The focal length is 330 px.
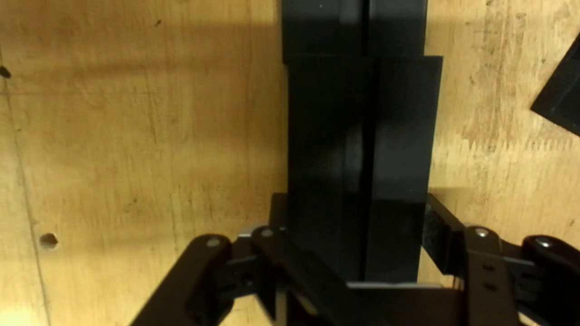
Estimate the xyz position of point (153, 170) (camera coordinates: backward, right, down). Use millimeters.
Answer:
(-176, -73, 3)

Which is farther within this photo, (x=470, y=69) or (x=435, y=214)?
(x=470, y=69)

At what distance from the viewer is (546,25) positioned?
15.9 cm

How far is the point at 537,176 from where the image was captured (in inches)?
6.91

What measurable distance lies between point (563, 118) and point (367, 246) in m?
0.11

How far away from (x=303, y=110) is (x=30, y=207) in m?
0.16

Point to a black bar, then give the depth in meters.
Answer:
(403, 131), 0.138 meters

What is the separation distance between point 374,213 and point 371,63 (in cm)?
6.5

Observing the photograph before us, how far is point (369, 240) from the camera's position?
0.15m

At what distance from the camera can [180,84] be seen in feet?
0.55

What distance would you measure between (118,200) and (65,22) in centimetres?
9.1

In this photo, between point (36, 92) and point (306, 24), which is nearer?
point (306, 24)

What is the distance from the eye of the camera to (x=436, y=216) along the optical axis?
0.461 feet

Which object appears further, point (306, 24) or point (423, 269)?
point (423, 269)

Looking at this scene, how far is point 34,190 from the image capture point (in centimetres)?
17.8

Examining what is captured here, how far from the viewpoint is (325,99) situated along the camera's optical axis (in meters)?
0.14

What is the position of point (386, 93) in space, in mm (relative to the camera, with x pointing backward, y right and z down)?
(-135, 38, -29)

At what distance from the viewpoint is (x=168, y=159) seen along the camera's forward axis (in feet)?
0.57
